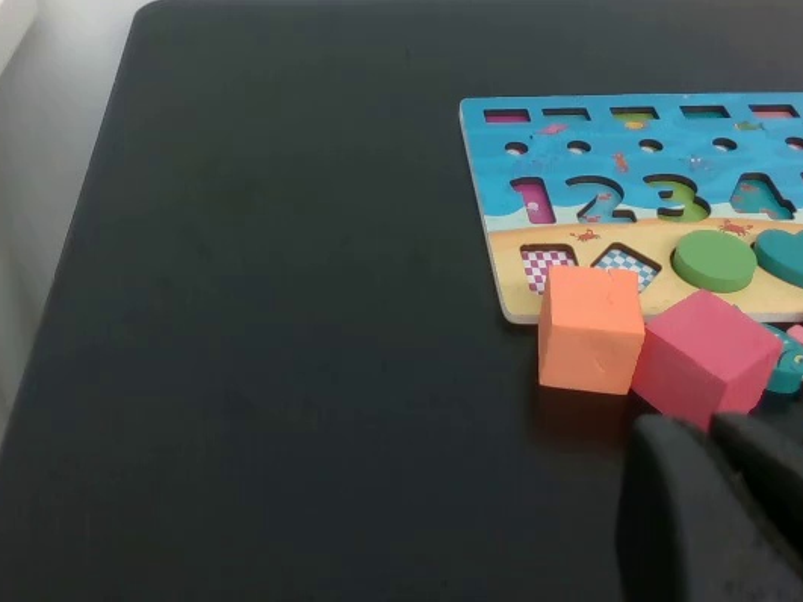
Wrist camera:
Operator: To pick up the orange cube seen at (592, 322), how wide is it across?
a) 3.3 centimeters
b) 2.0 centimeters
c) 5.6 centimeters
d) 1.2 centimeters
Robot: a
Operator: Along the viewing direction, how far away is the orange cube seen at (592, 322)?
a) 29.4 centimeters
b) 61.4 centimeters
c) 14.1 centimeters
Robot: a
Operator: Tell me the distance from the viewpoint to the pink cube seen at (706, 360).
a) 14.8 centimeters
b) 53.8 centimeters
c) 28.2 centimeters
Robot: c
